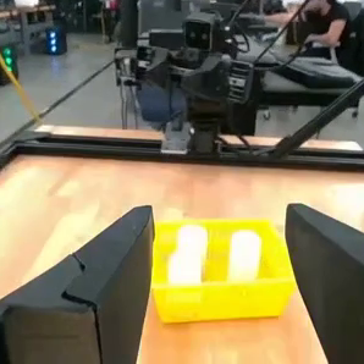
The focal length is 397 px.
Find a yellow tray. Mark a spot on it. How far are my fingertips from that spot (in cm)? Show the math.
Where the fingertips would meet: pixel (220, 217), depth ≈ 11.0 cm
Yellow tray: pixel (220, 293), depth ≈ 37.0 cm
Forward = object depth − fingertip depth = 37.0 − 11.0 = 26.0 cm
Right of the fingertips ≈ 2.4 cm
Down from the fingertips ≈ 11.7 cm
Total distance = √(forward² + right² + down²) = √(26.0² + 2.4² + 11.7²) = 28.6 cm
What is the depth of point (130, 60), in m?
1.161
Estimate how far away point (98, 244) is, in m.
0.078
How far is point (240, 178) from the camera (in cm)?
71.7
